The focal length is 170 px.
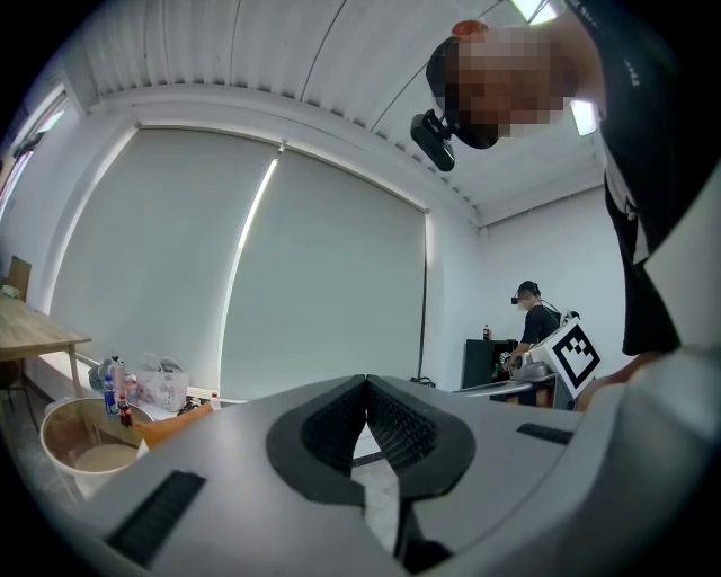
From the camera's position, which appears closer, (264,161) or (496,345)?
(264,161)

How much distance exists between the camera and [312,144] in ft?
4.007

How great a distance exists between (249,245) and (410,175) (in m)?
1.706

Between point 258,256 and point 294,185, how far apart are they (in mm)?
678

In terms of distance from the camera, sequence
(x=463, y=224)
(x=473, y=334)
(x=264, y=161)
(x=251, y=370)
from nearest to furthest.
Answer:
(x=251, y=370) < (x=264, y=161) < (x=473, y=334) < (x=463, y=224)

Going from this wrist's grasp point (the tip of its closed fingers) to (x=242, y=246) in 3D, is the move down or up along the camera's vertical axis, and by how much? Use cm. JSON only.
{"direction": "up", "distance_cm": 35.3}

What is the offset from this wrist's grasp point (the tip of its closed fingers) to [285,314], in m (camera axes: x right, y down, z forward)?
(-0.542, 0.119, 0.988)

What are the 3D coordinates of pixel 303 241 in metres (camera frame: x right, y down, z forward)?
(-0.453, -0.362, 1.220)

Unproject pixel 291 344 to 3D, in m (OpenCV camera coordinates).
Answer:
(-0.497, 0.374, 1.088)

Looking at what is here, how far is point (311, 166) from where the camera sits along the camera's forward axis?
1.321 meters

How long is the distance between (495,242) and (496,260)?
28.0 centimetres

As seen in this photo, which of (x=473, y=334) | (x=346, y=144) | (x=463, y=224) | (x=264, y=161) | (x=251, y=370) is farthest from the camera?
(x=463, y=224)

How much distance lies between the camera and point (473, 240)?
2.139 meters

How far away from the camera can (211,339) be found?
2.882ft

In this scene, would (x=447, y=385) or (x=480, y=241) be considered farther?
(x=480, y=241)

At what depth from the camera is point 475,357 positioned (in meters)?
1.488

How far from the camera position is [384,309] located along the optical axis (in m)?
1.497

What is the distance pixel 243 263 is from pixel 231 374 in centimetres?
73.9

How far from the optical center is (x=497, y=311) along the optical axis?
190.7 centimetres

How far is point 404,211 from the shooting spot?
1.794 metres

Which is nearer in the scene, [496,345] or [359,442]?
[359,442]

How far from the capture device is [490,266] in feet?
6.838

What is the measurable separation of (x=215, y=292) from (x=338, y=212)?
3.705 feet

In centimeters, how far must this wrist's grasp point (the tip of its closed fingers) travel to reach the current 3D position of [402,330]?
154.2

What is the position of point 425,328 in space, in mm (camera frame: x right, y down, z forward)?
(643, 407, 1709)

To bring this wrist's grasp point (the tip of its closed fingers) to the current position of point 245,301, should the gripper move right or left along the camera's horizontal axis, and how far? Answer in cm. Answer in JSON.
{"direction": "left", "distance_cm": 78.1}

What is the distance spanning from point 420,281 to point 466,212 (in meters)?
1.284
